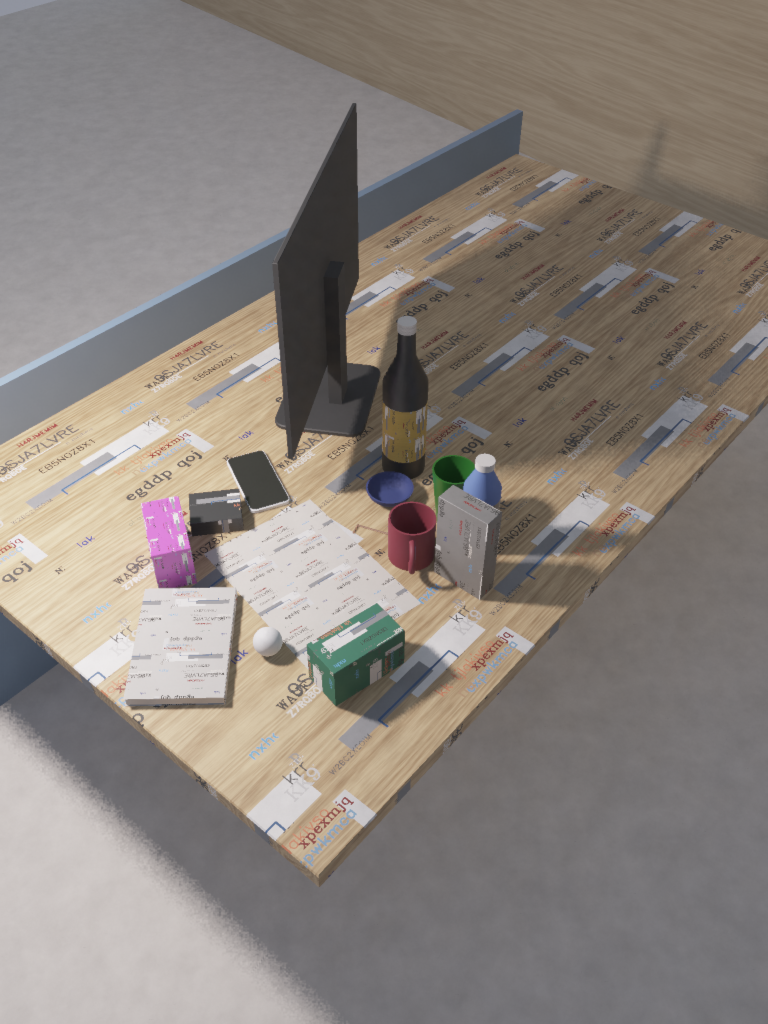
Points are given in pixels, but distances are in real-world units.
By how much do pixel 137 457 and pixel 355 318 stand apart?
1.950ft

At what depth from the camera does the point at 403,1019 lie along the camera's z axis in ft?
5.385

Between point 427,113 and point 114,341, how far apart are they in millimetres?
3009

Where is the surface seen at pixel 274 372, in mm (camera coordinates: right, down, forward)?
(-218, -277, 1936)

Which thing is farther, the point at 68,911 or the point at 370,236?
the point at 370,236

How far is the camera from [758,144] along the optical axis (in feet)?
10.756

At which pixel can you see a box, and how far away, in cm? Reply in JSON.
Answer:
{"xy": [168, 543], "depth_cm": 148.2}

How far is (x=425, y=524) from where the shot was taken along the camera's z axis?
157.0cm

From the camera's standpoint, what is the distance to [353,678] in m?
1.353

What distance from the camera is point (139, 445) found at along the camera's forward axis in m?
1.772

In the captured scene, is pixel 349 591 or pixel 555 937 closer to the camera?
pixel 349 591

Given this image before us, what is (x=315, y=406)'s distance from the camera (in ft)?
6.042

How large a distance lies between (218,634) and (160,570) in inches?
5.63

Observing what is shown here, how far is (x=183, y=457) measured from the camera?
5.737 feet

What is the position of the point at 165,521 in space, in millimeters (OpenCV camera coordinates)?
(-340, 15, 1516)

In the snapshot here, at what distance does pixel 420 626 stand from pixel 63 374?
0.848m

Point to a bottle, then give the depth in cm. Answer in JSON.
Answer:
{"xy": [405, 406], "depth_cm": 159.6}

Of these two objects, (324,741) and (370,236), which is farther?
(370,236)

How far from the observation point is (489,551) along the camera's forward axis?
144.7cm
